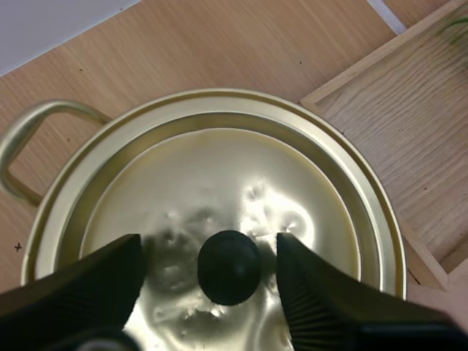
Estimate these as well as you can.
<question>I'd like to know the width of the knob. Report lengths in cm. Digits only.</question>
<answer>2.6</answer>
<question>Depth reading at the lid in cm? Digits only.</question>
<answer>13.9</answer>
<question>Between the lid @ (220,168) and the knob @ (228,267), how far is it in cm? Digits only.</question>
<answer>4.9</answer>
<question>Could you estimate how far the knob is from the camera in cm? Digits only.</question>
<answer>10.9</answer>
